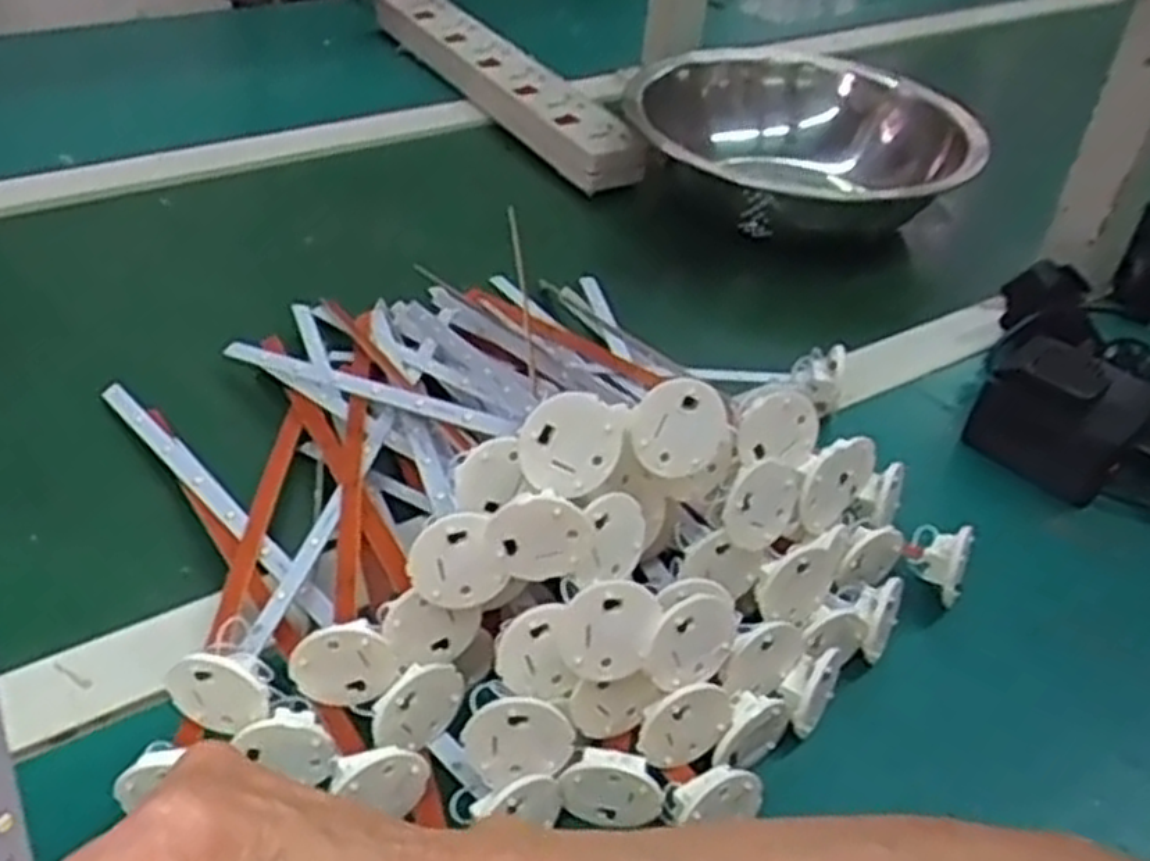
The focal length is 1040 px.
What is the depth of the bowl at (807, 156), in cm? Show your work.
Opposite edges: (636, 128), (987, 131)
Actual size ≈ 25.1 cm
Size in pixels = √((987 − 636)² + (131 − 128)²) = 351 px
Distance = focal length × actual size / size in pixels = 1040 × 25.1 / 351 = 74.4 cm
